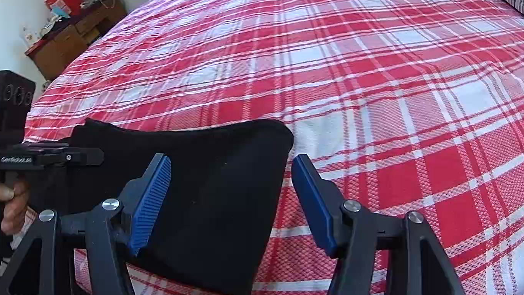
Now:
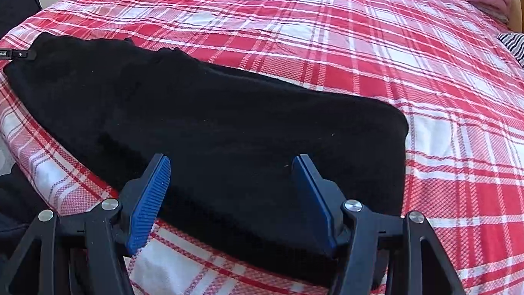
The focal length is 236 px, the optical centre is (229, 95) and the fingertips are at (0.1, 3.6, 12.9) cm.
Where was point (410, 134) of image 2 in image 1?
[293, 143]
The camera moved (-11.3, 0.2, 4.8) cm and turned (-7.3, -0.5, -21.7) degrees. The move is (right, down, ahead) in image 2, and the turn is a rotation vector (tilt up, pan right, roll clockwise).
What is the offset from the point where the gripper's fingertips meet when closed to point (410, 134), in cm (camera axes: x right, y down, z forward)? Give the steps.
Match in image 1: (293, 143)
Lens distortion: too large to triangulate
Depth ~ 15.5 cm
Right of the camera ~ 15.4 cm
Down from the camera ~ 3.3 cm
Offset = (right, down, depth) - fingertips = (15.4, 3.3, 15.5) - (0.1, 3.6, 12.9) = (15.3, -0.3, 2.6) cm
Between the fingers? no
